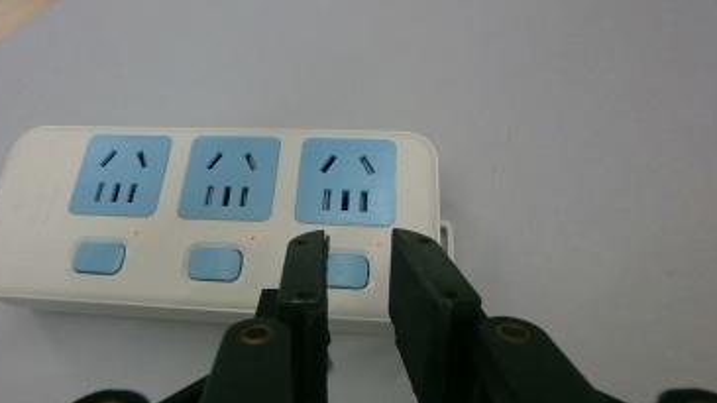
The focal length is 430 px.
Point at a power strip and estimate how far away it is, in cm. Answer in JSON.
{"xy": [146, 219], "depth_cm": 15.2}
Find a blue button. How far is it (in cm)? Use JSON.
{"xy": [99, 256], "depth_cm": 14.8}
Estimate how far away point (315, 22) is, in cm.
22.3
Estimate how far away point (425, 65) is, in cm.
20.7
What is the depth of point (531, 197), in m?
0.177
